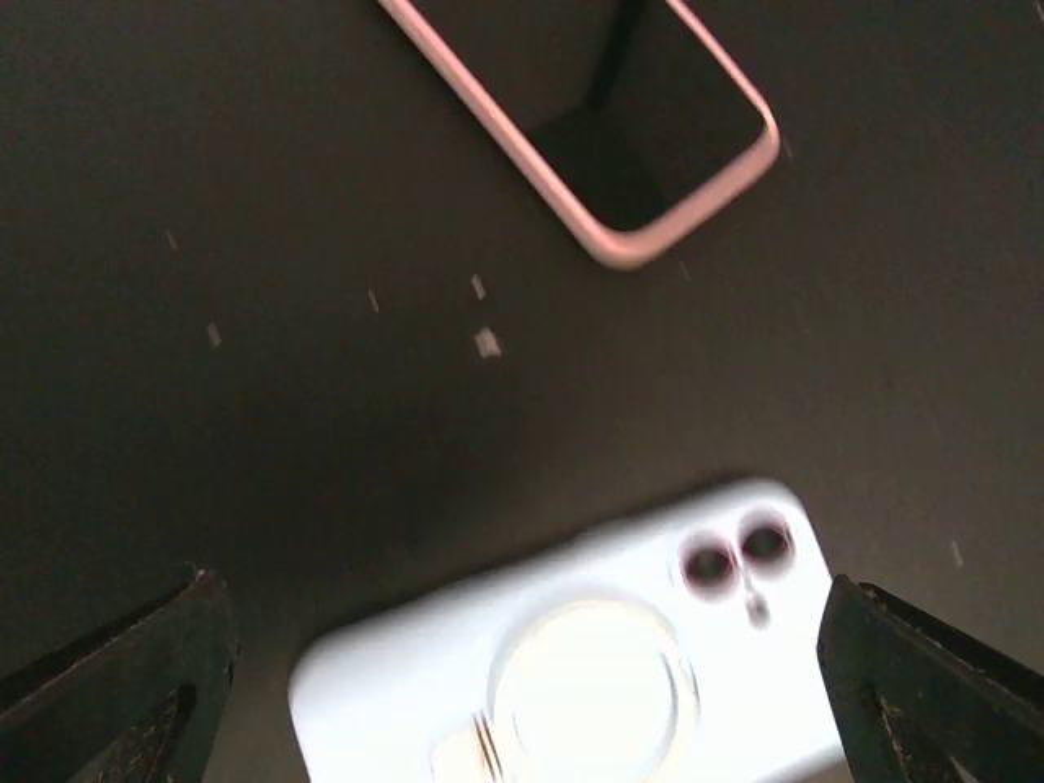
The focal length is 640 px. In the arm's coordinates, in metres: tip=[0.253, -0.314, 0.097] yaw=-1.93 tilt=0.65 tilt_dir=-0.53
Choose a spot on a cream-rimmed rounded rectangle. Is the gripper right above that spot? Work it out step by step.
Cream-rimmed rounded rectangle: pixel (617, 248)
Going straight down, the gripper lands at: (489, 571)
Offset right in the picture: about 0.036 m
Offset up in the picture: about 0.094 m
Picture right, in the arm's axes = (cos(yaw), sin(yaw)) = (cos(-1.93), sin(-1.93)) = (-0.352, -0.936)
Picture up, in the arm's axes = (-sin(yaw), cos(yaw)) = (0.936, -0.352)
Move = offset right * picture right + offset up * picture up = 0.036 * (-0.352, -0.936) + 0.094 * (0.936, -0.352) = (0.075, -0.067) m
Goal = tip + move = (0.253, -0.314) + (0.075, -0.067) = (0.328, -0.381) m
Length of the move = sqrt(0.075^2 + (-0.067)^2) = 0.101 m
Lined up (within 0.02 m)? 0.101 >= 0.02, so no
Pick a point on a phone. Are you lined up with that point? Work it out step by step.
Phone: pixel (617, 105)
Going straight down, the gripper lands at: (489, 571)
Offset right in the picture: about 0.037 m
Offset up in the picture: about 0.141 m
Picture right, in the arm's axes = (cos(yaw), sin(yaw)) = (cos(-1.93), sin(-1.93)) = (-0.352, -0.936)
Picture up, in the arm's axes = (-sin(yaw), cos(yaw)) = (0.936, -0.352)
Move = offset right * picture right + offset up * picture up = 0.037 * (-0.352, -0.936) + 0.141 * (0.936, -0.352) = (0.119, -0.084) m
Goal = tip + move = (0.253, -0.314) + (0.119, -0.084) = (0.372, -0.398) m
Length of the move = sqrt(0.119^2 + (-0.084)^2) = 0.146 m
Lined up (within 0.02 m)? 0.146 >= 0.02, so no
